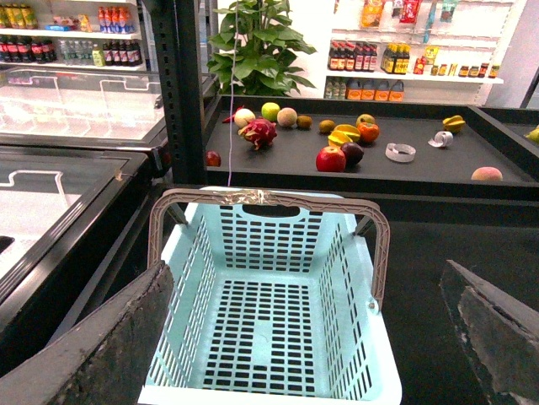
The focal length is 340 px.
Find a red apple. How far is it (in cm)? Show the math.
Position in the image: (330, 158)
Edges: (316, 159), (345, 159)
Span in the image = 345 − 316 = 29 px
Physical span ≈ 9.6 cm
Depth = focal length × physical span / span in the image = 340 × 9.6 / 29 = 112.6 cm
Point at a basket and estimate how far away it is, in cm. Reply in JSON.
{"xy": [274, 314], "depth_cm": 64.3}
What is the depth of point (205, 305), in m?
0.630
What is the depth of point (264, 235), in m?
0.686
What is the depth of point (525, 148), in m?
1.214
